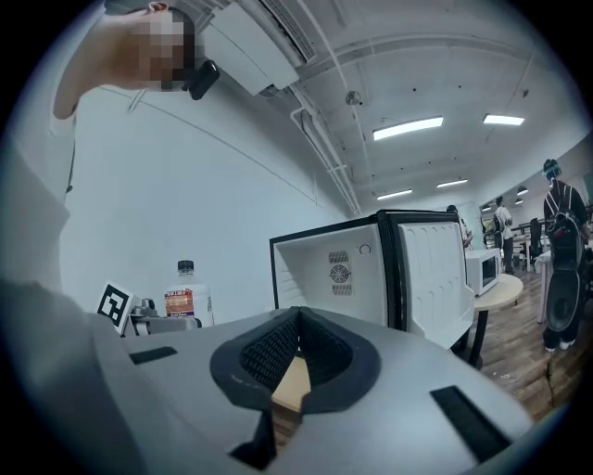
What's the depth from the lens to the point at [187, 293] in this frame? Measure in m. Approx. 0.178m.
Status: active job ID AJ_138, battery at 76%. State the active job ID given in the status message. AJ_138
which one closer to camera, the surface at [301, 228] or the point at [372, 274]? The point at [372, 274].
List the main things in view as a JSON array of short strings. ["plastic bottle", "open mini fridge", "microwave", "round table", "black and white square marker", "gripper", "ceiling lights", "people", "air conditioning unit"]
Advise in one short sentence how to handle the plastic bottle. Grip it around the body with gentle pressure and keep it upright so that it doesn't get crushed or spill.
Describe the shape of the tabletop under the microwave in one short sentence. The tabletop is flat with a rounded edge.
